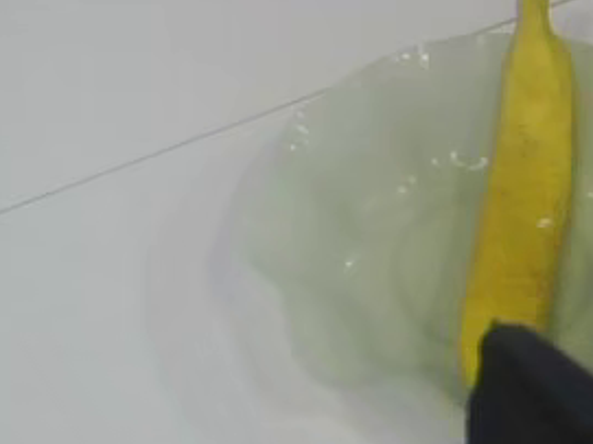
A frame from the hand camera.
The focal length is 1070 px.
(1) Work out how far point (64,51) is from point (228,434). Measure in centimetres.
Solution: 30.8
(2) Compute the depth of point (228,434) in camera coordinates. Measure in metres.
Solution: 0.526
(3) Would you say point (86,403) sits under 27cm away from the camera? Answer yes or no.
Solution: No.
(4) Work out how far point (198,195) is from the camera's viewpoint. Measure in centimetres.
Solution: 61.4
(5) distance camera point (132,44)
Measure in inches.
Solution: 27.6
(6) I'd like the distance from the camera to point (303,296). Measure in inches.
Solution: 20.1
